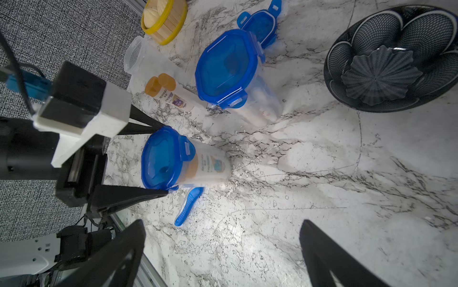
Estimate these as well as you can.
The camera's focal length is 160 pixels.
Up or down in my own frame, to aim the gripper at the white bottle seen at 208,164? down
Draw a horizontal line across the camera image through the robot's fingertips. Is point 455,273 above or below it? below
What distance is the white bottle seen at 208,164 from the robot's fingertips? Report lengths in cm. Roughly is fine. 17
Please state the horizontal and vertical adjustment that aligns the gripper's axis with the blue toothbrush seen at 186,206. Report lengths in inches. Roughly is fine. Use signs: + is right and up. -3, -8
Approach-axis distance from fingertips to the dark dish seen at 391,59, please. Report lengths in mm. 165
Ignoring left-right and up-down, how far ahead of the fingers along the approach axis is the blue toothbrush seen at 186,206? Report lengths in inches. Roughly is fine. 7
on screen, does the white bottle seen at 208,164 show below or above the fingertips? above
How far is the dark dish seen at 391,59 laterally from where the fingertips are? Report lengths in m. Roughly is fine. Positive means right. 0.21
